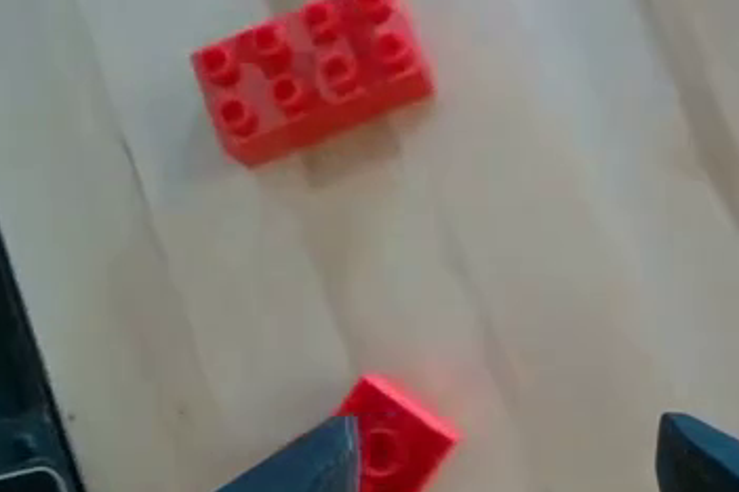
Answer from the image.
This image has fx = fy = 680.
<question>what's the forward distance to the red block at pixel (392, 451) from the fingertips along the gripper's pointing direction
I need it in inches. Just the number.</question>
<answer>2.6</answer>
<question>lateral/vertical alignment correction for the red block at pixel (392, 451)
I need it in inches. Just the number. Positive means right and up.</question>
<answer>-1.1, -1.6</answer>
